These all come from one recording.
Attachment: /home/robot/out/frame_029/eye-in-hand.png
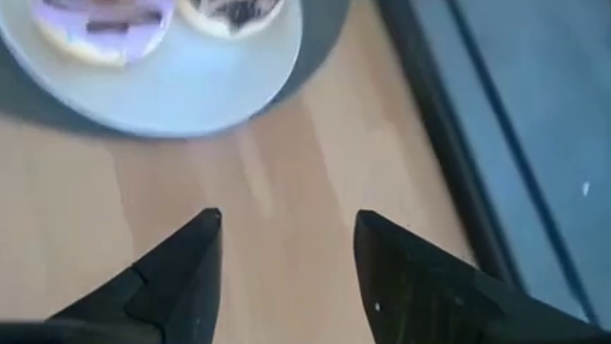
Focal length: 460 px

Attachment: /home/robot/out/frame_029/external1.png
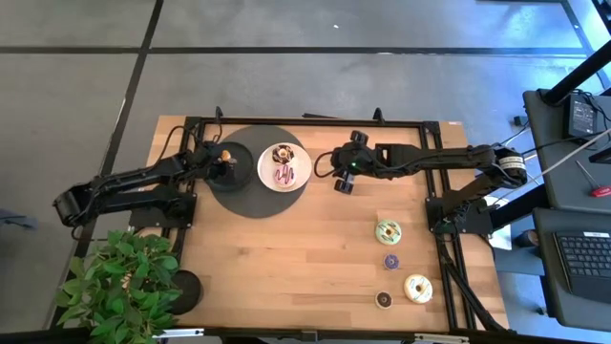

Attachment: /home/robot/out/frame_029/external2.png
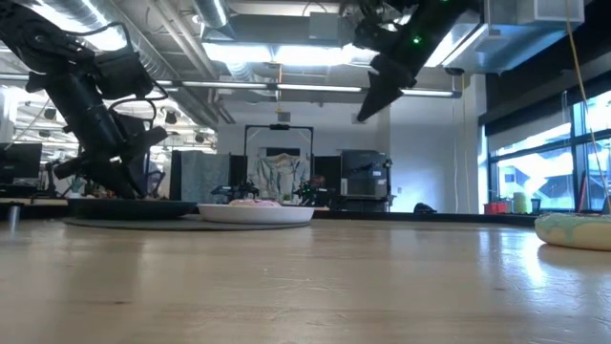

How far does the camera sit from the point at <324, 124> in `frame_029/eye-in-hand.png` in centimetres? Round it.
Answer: 34
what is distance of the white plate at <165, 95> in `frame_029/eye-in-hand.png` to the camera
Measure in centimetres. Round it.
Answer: 28
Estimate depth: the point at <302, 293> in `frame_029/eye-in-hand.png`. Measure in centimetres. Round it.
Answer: 29
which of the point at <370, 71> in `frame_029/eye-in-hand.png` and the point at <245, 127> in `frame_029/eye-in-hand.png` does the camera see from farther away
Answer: point at <370, 71> in `frame_029/eye-in-hand.png`
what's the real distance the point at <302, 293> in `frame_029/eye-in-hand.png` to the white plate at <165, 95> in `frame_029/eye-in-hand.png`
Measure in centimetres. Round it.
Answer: 15
